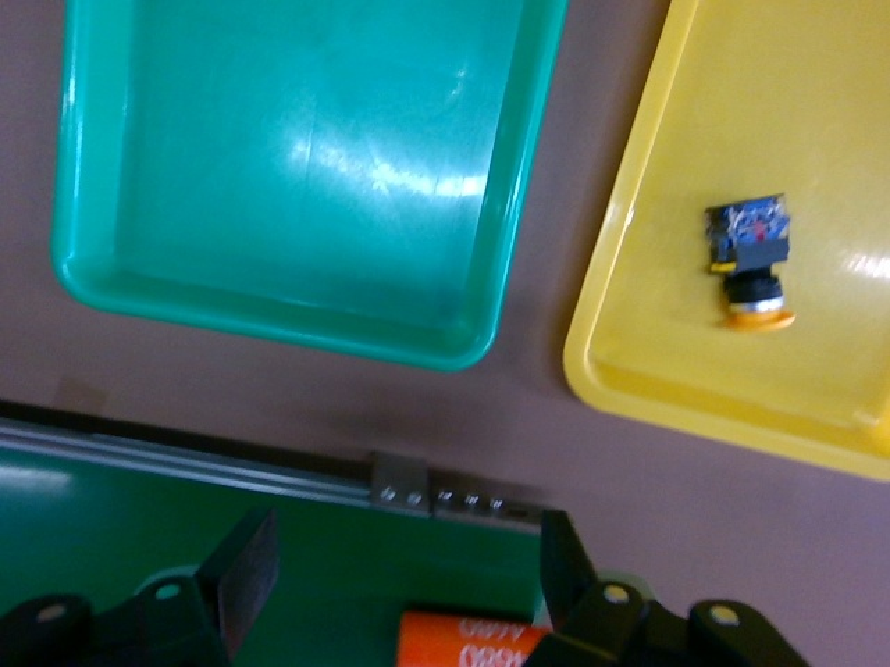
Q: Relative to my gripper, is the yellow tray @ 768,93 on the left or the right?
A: right
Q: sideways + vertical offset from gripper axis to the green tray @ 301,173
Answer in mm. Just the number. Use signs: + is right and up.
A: (-75, 137)
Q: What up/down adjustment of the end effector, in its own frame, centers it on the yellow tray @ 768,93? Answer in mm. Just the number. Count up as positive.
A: 186
